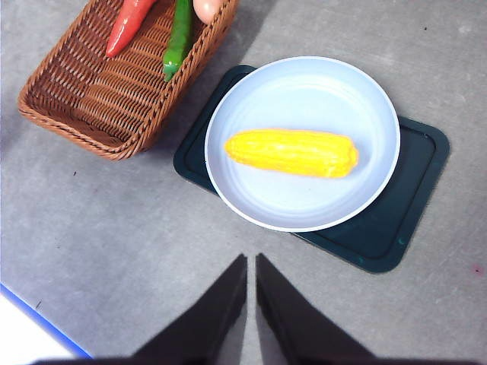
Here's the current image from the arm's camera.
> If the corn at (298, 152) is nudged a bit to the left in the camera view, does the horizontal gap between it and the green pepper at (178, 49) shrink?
yes
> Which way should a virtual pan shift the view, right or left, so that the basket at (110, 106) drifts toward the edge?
right
